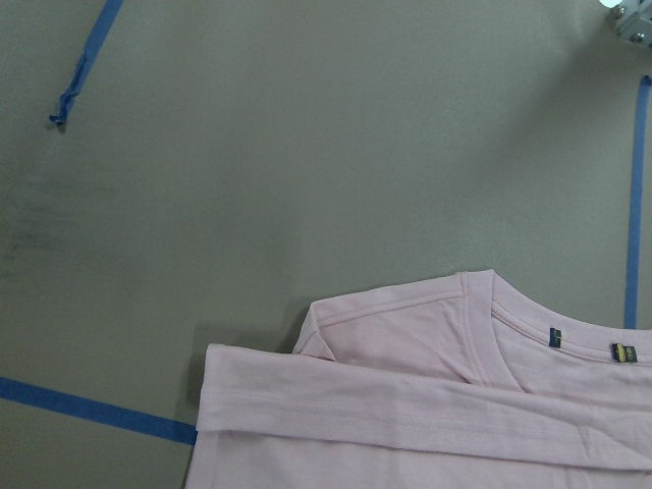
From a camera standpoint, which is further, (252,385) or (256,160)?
(256,160)

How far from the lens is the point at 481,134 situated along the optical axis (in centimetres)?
34.7

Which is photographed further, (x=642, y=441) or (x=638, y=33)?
(x=638, y=33)

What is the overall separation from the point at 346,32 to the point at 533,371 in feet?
0.88

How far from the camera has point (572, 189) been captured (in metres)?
0.35

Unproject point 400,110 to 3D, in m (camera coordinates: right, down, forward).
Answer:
(0.053, -0.098, 0.338)

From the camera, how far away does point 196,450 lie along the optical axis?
0.25 m

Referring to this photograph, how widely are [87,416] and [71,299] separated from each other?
64 millimetres

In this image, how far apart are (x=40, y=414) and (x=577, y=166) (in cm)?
38.5

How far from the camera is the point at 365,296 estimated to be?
296 millimetres

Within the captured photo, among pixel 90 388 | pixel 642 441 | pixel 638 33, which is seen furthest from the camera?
pixel 638 33

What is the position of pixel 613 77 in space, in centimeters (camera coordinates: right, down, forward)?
(23.5, -13.9, 38.6)

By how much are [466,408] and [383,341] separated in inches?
2.52

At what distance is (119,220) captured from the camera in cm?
27.9

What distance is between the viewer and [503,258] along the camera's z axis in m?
0.32

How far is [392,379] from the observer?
0.28 m

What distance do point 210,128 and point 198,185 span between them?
4.0cm

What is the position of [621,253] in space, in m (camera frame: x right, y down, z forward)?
(0.215, 0.004, 0.344)

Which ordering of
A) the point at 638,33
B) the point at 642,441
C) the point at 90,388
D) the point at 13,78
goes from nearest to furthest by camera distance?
the point at 90,388 → the point at 13,78 → the point at 642,441 → the point at 638,33

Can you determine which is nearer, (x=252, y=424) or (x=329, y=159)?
(x=252, y=424)

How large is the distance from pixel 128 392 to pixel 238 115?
181 mm

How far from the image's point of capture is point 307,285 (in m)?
0.29

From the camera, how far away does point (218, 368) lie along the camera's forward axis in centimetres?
26.5
